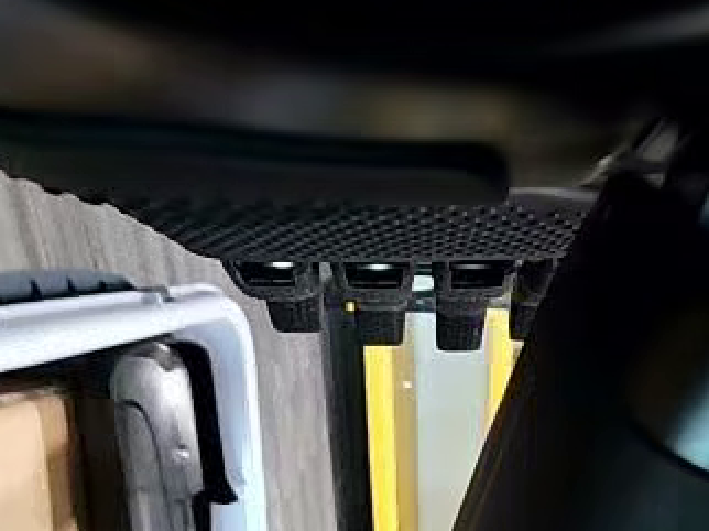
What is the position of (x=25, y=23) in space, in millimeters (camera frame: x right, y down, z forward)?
(-21, -15, 50)

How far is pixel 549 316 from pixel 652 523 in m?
0.02

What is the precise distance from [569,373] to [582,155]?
1.8cm

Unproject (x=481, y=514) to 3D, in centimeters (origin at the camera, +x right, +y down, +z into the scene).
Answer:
(1.3, 2.5, 6.3)

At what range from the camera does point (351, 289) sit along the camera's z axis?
137 mm

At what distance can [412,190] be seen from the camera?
0.194 ft

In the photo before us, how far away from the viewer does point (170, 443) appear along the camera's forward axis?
0.54 metres

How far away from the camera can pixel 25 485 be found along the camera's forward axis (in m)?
0.45

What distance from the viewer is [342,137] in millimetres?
54

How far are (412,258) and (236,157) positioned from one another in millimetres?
45

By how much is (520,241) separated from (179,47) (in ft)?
0.15

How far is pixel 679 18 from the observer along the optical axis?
4.3 centimetres

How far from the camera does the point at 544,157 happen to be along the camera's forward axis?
5.4 cm

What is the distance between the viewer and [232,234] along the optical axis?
0.286ft

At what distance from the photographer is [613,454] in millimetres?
50

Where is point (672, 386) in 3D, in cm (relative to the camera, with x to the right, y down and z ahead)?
(2.4, 0.9, 4.8)

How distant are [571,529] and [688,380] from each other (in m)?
0.02
